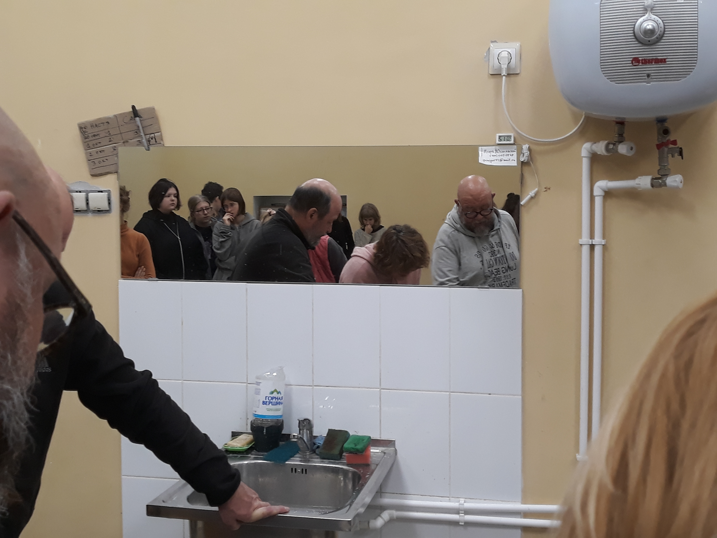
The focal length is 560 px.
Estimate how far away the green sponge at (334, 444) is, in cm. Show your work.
Edges: (339, 429), (327, 459)
Actual size: about 8.9 cm
Size in the image = sqrt((339 - 327)^2 + (459 - 429)^2) = 32 px
Distance from the camera = focal length * actual size / size in the image = 560 * 8.9 / 32 = 155.8 cm
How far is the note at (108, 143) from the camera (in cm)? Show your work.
Edges: (84, 149), (161, 131)
Actual size: about 24.3 cm
Size in the image = sqrt((161 - 84)^2 + (149 - 131)^2) = 79 px
Distance from the camera = focal length * actual size / size in the image = 560 * 24.3 / 79 = 172.3 cm
